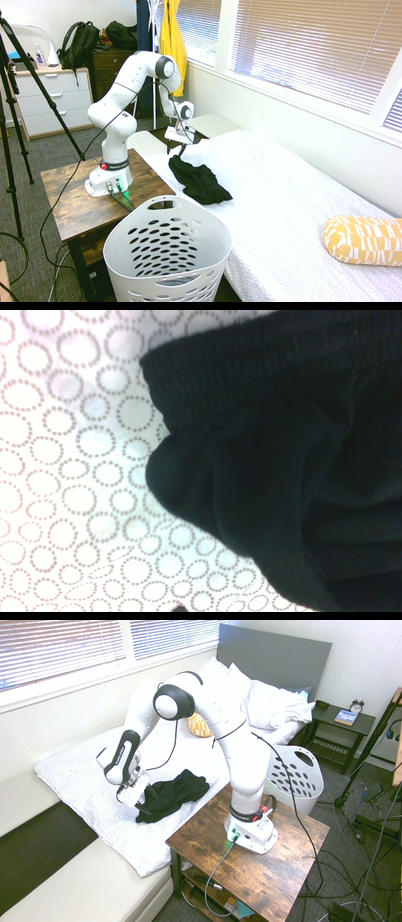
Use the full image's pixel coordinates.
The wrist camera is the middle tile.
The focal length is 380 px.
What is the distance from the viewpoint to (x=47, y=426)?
16.0 cm

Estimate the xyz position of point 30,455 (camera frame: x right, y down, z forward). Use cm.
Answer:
(-7.3, -0.1, 16.3)

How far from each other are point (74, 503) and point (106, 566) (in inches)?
1.50

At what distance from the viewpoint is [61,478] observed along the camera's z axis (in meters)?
0.17

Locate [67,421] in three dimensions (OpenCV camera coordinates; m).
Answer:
(-0.057, -0.015, 0.161)

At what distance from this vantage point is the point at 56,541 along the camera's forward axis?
7.12 inches

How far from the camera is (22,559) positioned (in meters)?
0.18

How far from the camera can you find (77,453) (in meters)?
0.17

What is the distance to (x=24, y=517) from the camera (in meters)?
0.17

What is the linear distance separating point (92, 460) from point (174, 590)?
83 mm

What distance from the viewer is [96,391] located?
0.518 ft

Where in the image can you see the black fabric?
(283, 467)

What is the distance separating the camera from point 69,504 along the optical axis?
6.88 inches
